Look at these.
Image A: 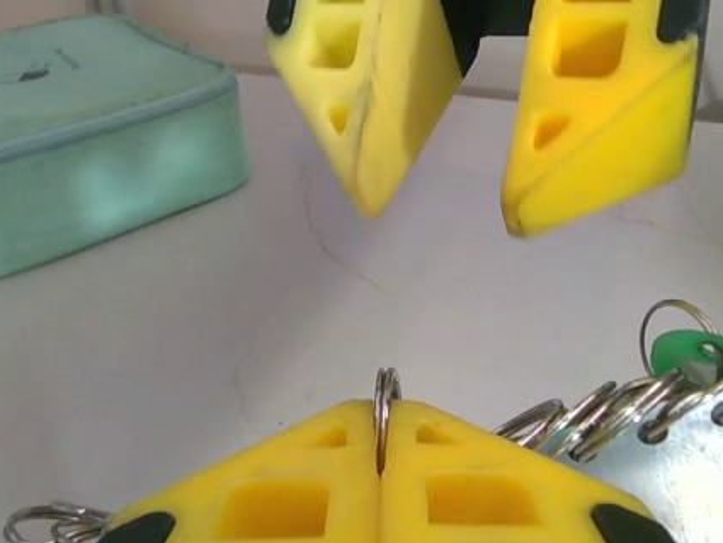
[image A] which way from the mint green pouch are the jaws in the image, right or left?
right
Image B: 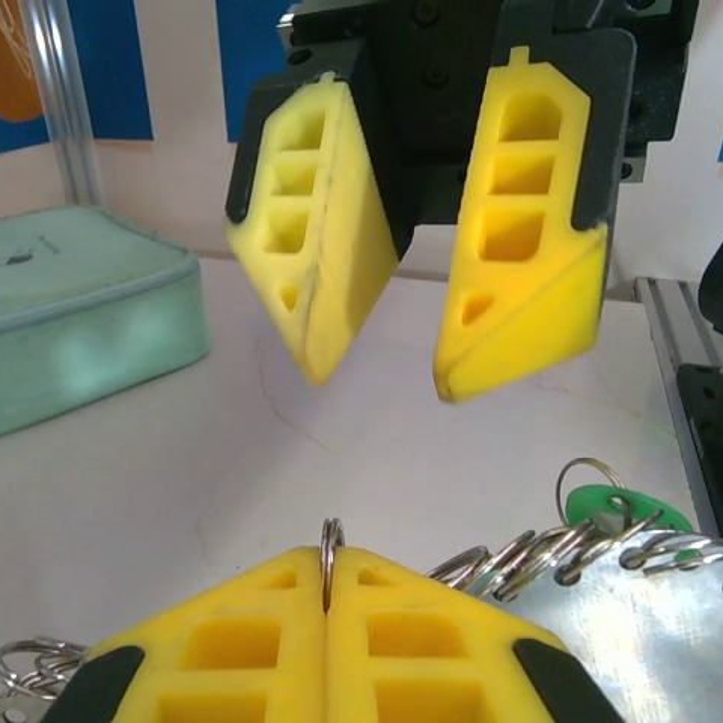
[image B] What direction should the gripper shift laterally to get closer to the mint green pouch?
left
